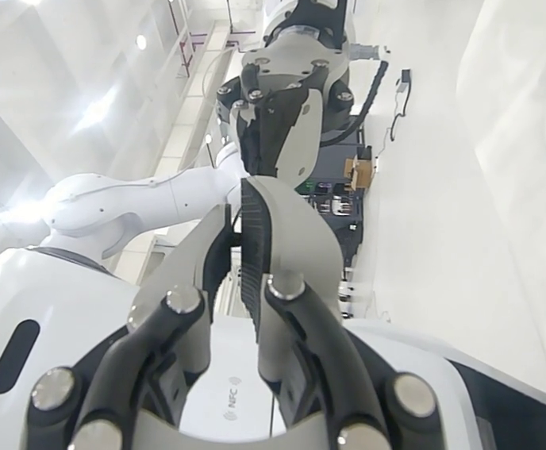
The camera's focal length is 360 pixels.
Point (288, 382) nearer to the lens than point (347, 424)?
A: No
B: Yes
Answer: A: No
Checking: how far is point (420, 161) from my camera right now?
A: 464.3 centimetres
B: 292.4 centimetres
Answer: B: 292.4 centimetres
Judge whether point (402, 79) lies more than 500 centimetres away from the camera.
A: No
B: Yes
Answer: A: No
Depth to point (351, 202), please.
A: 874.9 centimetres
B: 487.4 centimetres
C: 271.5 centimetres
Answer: B: 487.4 centimetres
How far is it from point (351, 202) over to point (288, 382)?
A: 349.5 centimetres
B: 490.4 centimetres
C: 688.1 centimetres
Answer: B: 490.4 centimetres
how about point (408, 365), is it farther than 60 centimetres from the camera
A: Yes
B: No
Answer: B: No
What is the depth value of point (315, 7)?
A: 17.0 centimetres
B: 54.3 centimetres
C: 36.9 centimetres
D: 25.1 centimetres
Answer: D: 25.1 centimetres
